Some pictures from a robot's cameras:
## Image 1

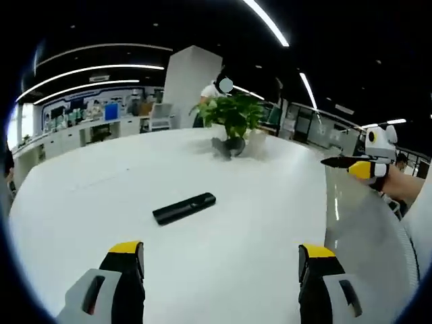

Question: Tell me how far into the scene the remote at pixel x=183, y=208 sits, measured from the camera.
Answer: It's 28.7 centimetres away.

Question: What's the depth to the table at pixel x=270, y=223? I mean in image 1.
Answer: 29.5 centimetres, roughly.

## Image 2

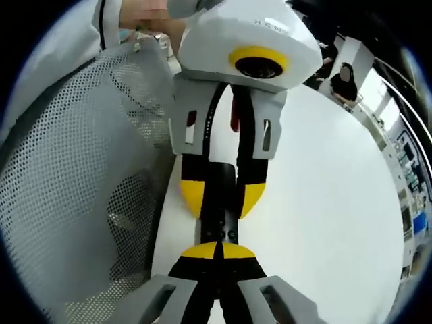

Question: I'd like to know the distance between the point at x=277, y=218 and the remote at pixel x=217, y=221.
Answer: Estimated: 7.8 centimetres.

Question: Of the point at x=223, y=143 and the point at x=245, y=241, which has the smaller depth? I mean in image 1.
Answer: It's the point at x=245, y=241.

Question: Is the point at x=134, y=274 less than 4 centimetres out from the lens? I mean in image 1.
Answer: no

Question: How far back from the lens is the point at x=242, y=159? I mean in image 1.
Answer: 64.4 centimetres.

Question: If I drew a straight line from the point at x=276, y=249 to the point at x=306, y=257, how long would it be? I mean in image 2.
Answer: 5.3 centimetres or so.

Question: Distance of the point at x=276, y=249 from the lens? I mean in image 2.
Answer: Approximately 13.9 centimetres.

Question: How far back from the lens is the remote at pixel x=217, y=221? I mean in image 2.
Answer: That's 14.0 centimetres.

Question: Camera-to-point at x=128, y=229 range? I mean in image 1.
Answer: Somewhere near 21.5 centimetres.

